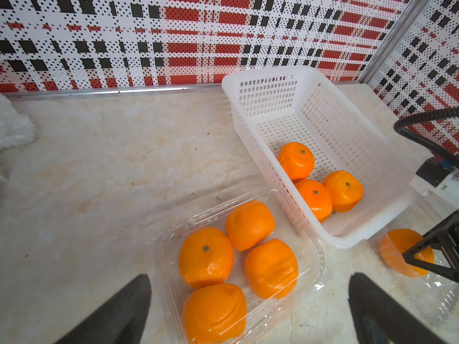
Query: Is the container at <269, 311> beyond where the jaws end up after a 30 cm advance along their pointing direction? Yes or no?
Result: No.
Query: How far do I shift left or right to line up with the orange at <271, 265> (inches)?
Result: Right by 1.2 in.
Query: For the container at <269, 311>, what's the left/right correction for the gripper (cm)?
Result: Right by 2.9 cm.
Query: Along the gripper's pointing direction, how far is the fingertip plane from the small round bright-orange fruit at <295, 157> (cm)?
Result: About 29.2 cm.
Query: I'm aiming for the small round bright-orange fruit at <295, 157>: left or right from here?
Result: Right.
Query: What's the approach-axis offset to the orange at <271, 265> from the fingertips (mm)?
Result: About 127 mm.
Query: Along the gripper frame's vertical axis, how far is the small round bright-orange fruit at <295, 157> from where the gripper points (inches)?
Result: Down by 2.6 in.
